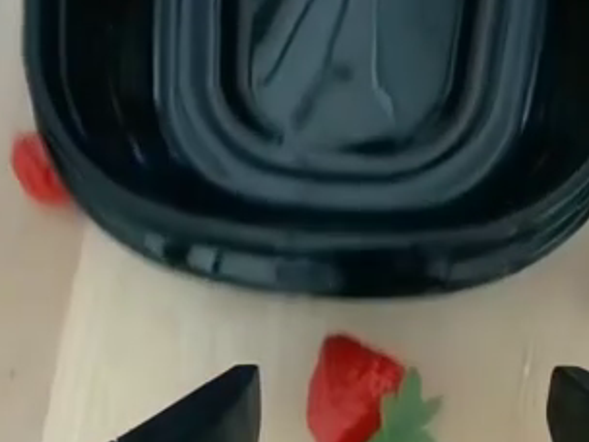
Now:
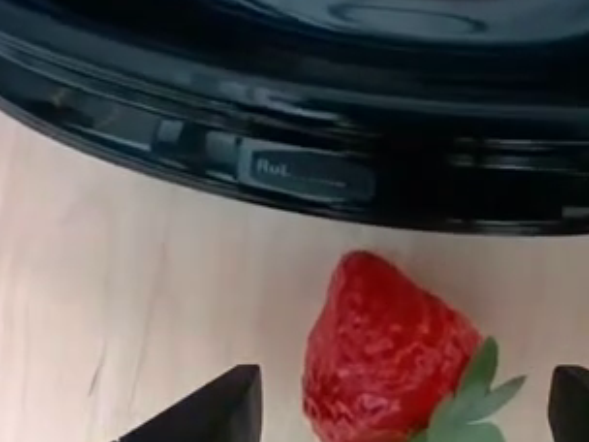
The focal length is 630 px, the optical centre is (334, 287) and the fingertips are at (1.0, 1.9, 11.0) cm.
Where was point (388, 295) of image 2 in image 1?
[354, 354]
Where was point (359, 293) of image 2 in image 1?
[337, 353]
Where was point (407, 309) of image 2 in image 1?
[366, 360]
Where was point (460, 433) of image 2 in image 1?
[406, 434]
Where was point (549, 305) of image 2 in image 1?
[453, 357]
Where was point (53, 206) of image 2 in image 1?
[139, 320]
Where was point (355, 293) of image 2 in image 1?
[335, 355]
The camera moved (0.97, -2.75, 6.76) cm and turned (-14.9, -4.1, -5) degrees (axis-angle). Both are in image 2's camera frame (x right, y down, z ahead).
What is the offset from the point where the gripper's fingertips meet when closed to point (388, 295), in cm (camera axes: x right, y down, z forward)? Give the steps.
In image 1: (354, 354)
Lens distortion: small
Without the rotation = (354, 354) rotated by (14.9, 4.1, 5) degrees = (401, 193)
Shift in y = 193 − 295 = -102 px
Pixels from centre = 193 − 287 = -94 px
Depth = (focal length × move down − pixels from centre × move ahead) / shift = (630 × (-2.75) − (-94) × 6.76) / (-102) = (-1732.5 − (-635.44)) / (-102) = -1097.06 / (-102) = 10.8 cm
Right of the camera = (x − centre x) × depth / focal length = (388 − 334) × 10.8 / 630 = 0.9 cm
Down from the camera = (y − centre y) × depth / focal length = (295 − 287) × 10.8 / 630 = 0.1 cm
Offset = (right, down, depth) − fingertips = (0.9, 0.1, 10.8) − (1.0, 1.9, 11.0) = (-0.1, -1.8, -0.2) cm
If I closed now, would that point be between the fingertips? maybe
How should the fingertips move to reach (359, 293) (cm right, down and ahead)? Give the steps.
In image 1: (337, 353)
Lens distortion: small
Without the rotation = (337, 353) rotated by (14.9, 4.1, 5) degrees = (384, 190)
Shift in y = 190 − 293 = -103 px
Pixels from centre = 190 − 287 = -97 px
Depth = (focal length × move down − pixels from centre × move ahead) / shift = (630 × (-2.75) − (-97) × 6.76) / (-103) = (-1732.5 − (-655.72)) / (-103) = -1076.78 / (-103) = 10.5 cm
Right of the camera = (x − centre x) × depth / focal length = (359 − 334) × 10.5 / 630 = 0.4 cm
Down from the camera = (y − centre y) × depth / focal length = (293 − 287) × 10.5 / 630 = 0.1 cm
Offset = (right, down, depth) − fingertips = (0.4, 0.1, 10.5) − (1.0, 1.9, 11.0) = (-0.6, -1.8, -0.5) cm
If I closed now, would that point be between the fingertips? no
